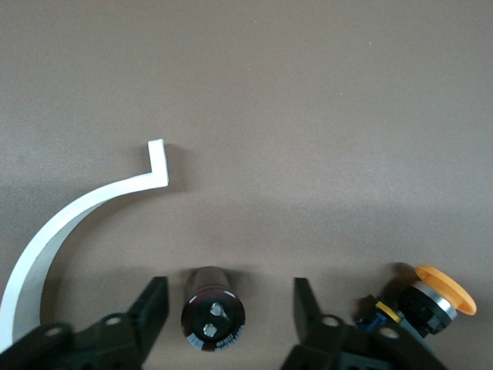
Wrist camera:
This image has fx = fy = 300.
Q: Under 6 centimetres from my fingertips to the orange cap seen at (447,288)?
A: no
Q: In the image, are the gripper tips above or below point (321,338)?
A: above
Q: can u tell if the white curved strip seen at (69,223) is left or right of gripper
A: left
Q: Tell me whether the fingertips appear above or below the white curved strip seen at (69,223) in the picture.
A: below
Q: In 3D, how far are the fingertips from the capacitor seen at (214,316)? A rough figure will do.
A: 3 centimetres
